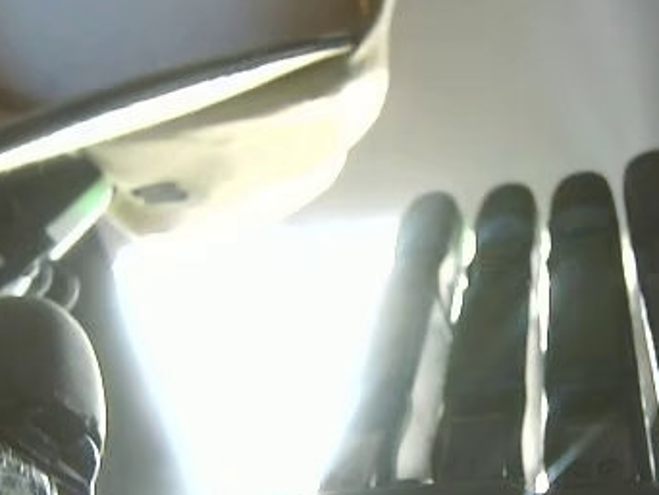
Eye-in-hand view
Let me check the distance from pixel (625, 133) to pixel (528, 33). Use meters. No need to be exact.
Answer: 0.12 metres.
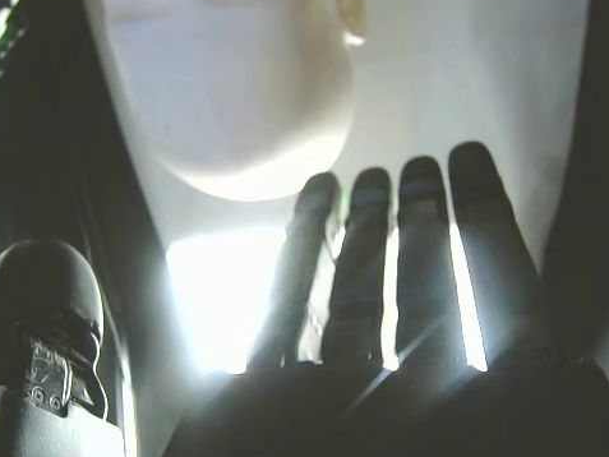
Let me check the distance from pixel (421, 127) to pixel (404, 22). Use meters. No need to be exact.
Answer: 0.12 metres.
